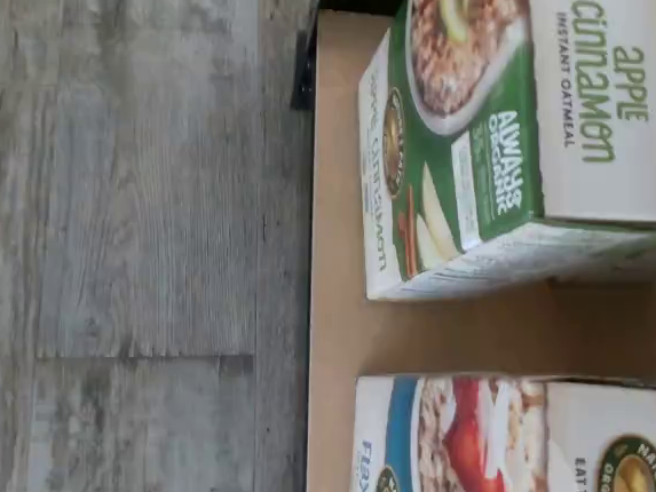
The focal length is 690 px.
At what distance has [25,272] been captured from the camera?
1.432 feet

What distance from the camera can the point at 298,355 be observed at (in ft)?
1.47

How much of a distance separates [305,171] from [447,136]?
9.44 inches

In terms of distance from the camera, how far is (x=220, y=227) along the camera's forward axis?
458 millimetres

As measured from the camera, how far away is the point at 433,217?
25.8 cm

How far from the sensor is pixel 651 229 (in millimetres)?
192

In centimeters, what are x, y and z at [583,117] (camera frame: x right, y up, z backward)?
(7.1, 3.6, -19.2)

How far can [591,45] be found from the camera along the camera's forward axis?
0.644ft

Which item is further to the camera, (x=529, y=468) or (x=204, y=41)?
(x=204, y=41)

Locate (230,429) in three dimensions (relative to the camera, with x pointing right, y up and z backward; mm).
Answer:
(-61, -115, -432)

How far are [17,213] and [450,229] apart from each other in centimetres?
31.4

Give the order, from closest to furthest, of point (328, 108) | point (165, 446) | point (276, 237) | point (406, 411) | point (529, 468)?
1. point (529, 468)
2. point (406, 411)
3. point (328, 108)
4. point (165, 446)
5. point (276, 237)

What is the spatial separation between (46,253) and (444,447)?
1.010 feet

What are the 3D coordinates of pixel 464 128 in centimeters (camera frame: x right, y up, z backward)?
(4.5, 3.9, -22.6)

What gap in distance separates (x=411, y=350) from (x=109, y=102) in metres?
0.26

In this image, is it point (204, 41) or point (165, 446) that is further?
point (204, 41)

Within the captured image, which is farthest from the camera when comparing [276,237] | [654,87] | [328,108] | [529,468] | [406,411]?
[276,237]

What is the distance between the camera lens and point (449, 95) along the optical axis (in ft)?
0.79

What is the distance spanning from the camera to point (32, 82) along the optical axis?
0.46 meters

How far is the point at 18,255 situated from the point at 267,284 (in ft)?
0.51

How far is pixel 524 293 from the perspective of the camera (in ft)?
1.28

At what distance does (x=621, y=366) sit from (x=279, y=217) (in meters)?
0.23

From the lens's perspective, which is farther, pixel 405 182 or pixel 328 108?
pixel 328 108
